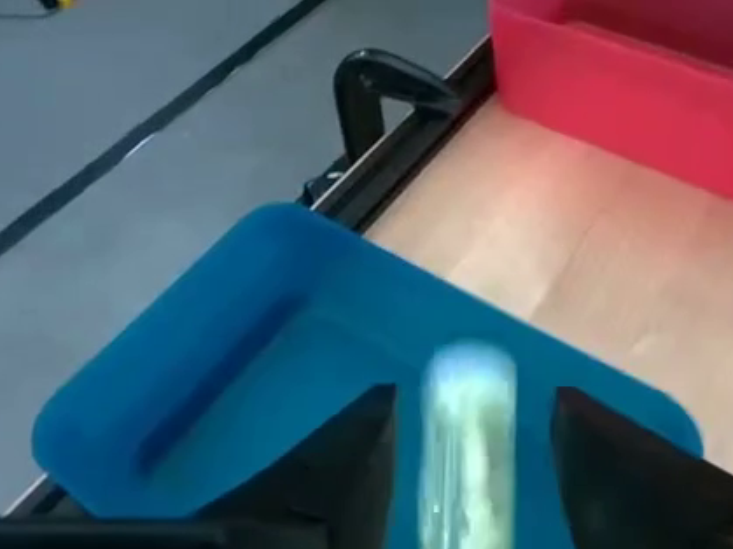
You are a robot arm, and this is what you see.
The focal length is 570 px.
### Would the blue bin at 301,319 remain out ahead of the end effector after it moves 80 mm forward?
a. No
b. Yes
b

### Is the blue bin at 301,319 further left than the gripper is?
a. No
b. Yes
b

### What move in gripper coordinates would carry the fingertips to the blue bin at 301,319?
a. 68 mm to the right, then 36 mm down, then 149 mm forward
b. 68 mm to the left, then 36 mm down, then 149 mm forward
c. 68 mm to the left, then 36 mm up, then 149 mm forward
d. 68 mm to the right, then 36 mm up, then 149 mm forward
b

